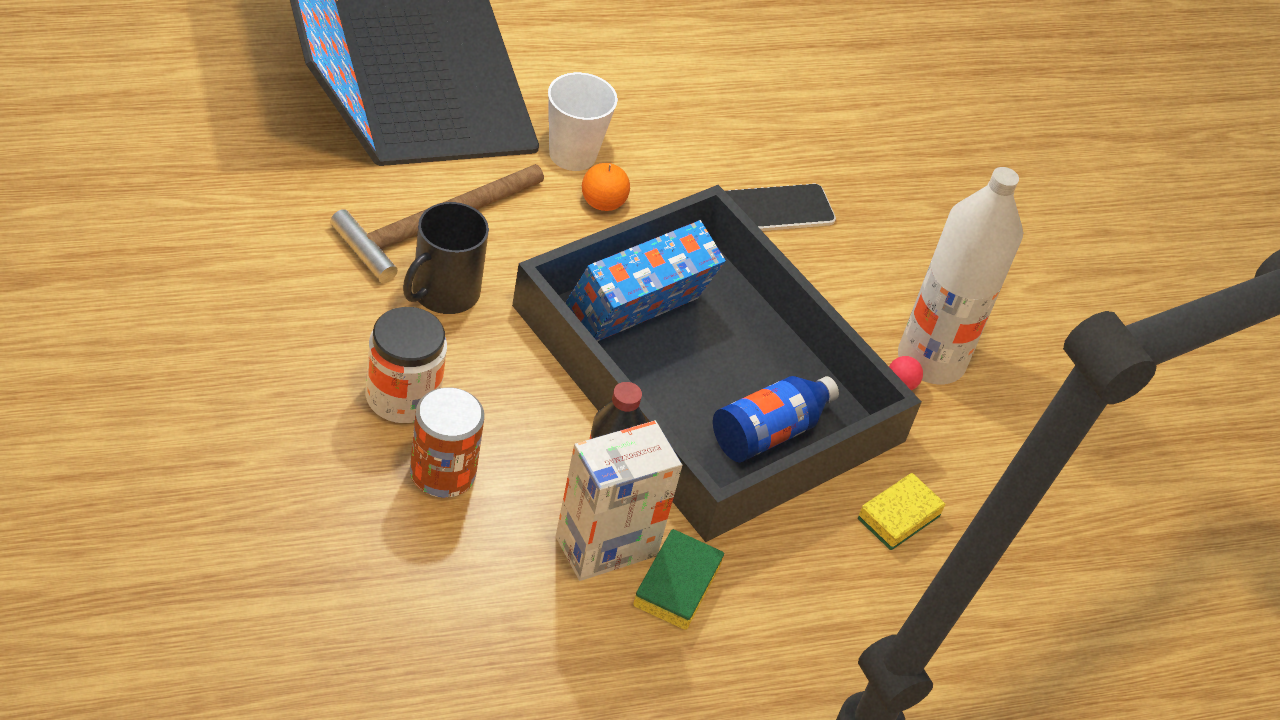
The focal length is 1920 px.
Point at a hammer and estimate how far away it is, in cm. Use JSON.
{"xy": [408, 225], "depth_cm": 236.0}
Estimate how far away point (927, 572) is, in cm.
216.3
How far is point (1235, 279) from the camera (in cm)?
256.0
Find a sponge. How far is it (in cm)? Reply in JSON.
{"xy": [901, 511], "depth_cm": 218.2}
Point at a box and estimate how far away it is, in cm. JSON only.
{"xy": [645, 280], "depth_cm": 225.0}
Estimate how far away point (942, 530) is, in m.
2.21
